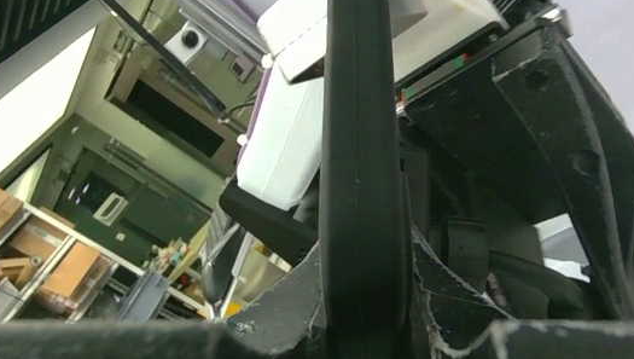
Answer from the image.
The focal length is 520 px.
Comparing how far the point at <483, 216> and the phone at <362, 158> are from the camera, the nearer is the phone at <362, 158>.
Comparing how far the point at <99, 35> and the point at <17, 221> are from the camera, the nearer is the point at <17, 221>.
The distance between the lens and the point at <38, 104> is 4.5 m.
